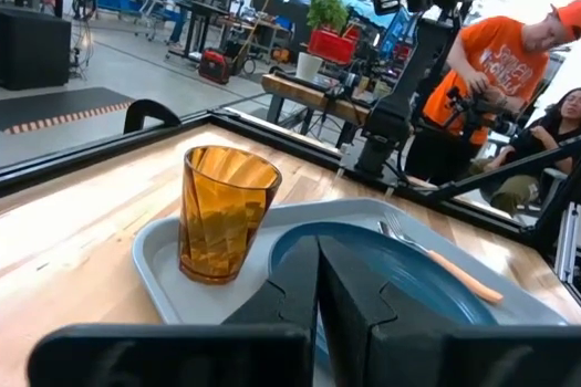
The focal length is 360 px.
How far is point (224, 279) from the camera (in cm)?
34.7
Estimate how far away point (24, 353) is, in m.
0.238
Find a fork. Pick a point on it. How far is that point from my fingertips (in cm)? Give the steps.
Where the fingertips would meet: pixel (319, 253), depth ≈ 11.0 cm
Fork: pixel (489, 294), depth ≈ 46.8 cm
Ahead = object depth − fingertip depth = 46.8 − 11.0 = 35.8 cm
Right of the fingertips ≈ 25.7 cm
Down from the fingertips ≈ 11.8 cm
Straight-line distance = √(ahead² + right² + down²) = √(35.8² + 25.7² + 11.8²) = 45.6 cm
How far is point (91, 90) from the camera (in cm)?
344.0
